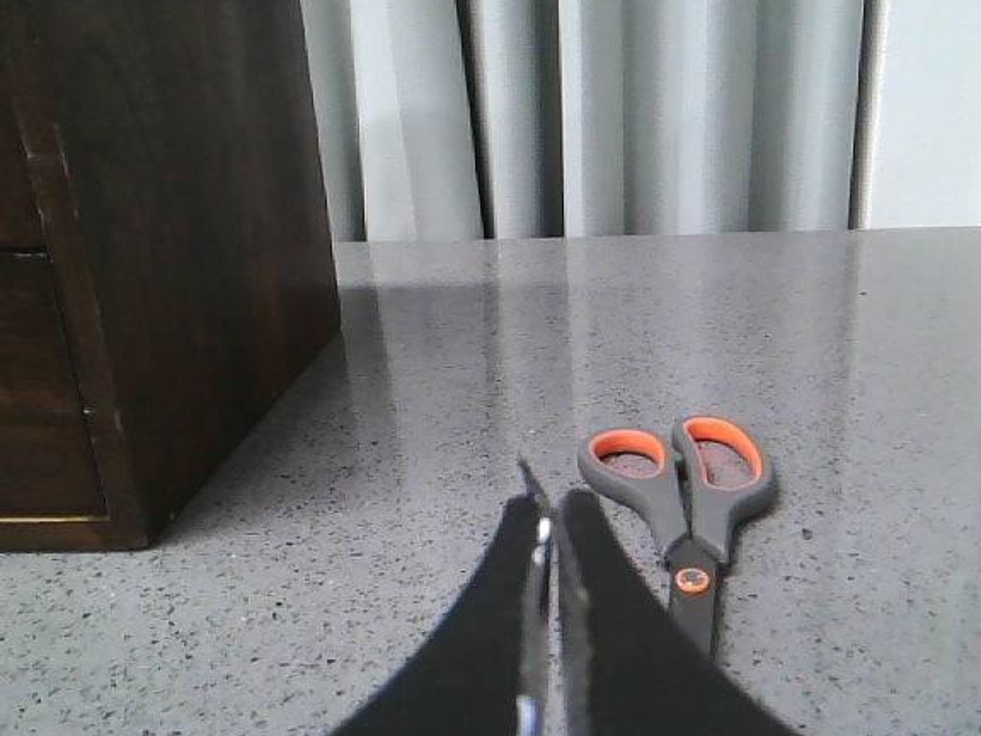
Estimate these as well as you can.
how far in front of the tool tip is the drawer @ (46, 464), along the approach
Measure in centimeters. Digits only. 17
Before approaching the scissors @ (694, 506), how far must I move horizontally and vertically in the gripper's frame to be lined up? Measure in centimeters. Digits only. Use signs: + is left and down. (-5, 10)
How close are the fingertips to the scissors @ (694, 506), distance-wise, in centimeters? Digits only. 20
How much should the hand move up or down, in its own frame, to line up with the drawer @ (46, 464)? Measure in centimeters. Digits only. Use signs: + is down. 8
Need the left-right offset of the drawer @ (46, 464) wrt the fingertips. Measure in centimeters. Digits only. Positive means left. 18
